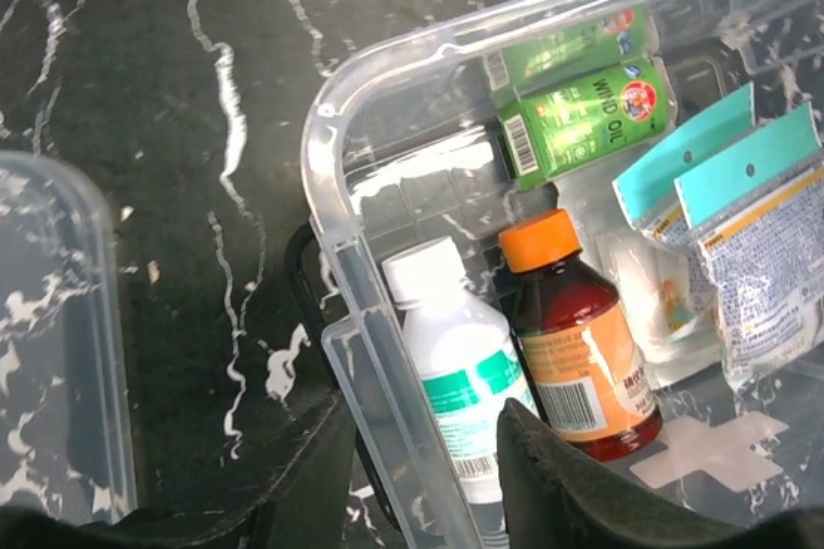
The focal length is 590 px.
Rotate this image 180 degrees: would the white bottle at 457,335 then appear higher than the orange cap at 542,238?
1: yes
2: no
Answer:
1
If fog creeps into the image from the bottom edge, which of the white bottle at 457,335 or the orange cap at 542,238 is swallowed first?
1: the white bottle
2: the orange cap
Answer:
1
